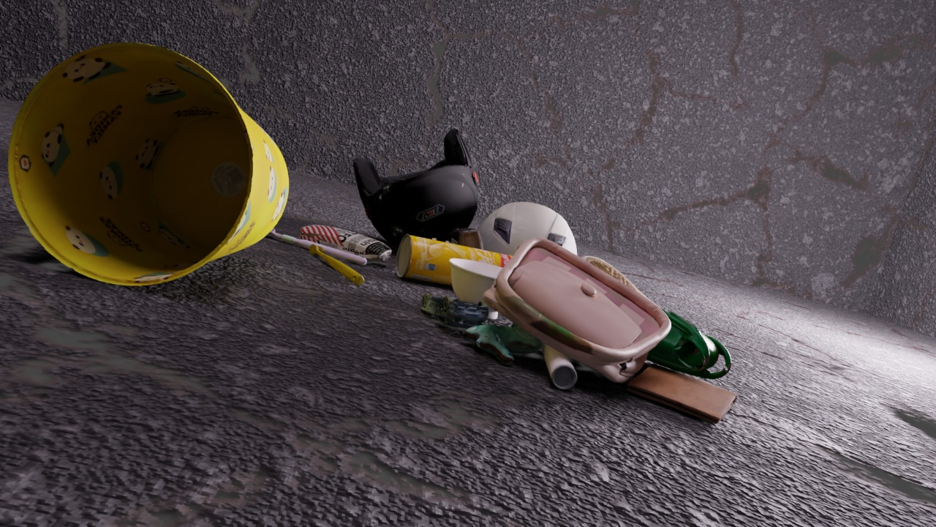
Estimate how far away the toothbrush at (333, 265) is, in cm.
99.0
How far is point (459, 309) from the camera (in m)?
0.810
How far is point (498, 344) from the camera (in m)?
0.740
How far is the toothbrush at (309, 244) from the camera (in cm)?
108.7
